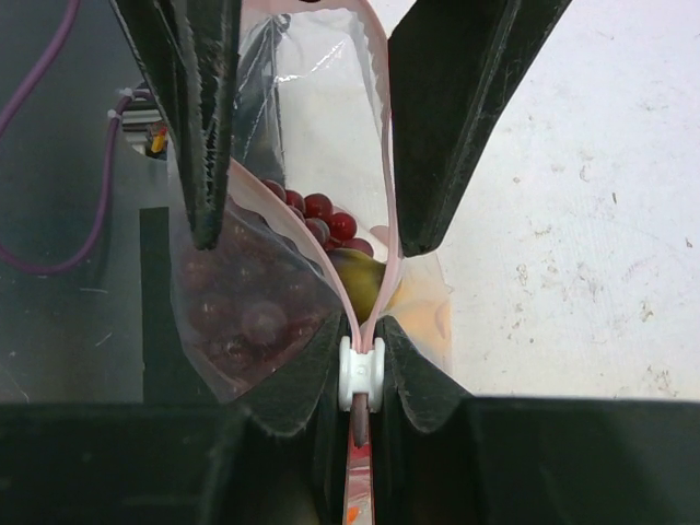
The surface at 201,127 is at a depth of 9.9 centimeters.
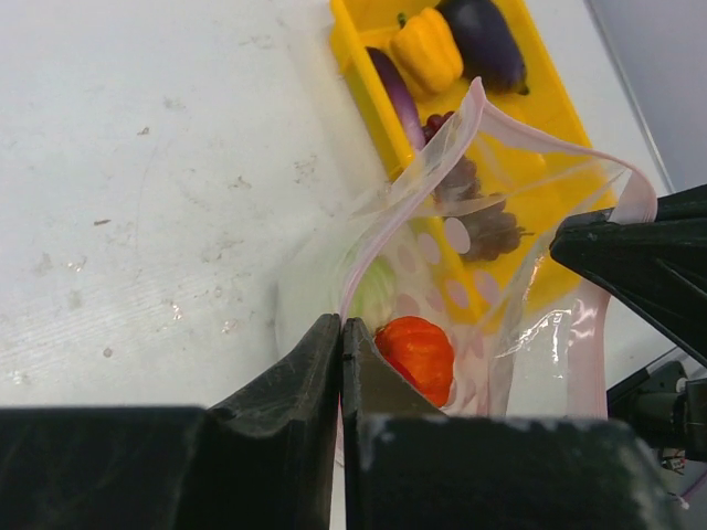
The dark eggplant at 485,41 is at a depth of 52.6 centimeters.
